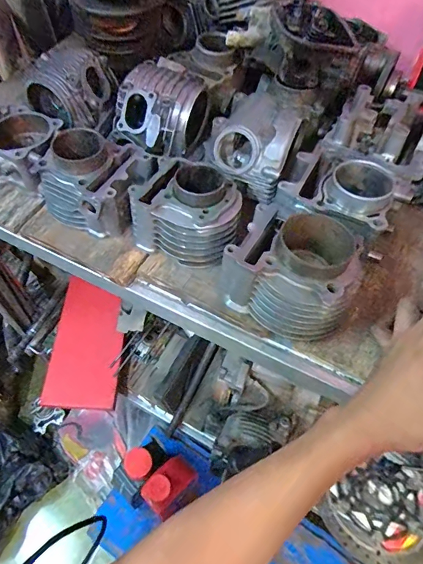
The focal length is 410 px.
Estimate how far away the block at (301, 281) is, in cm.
42.6
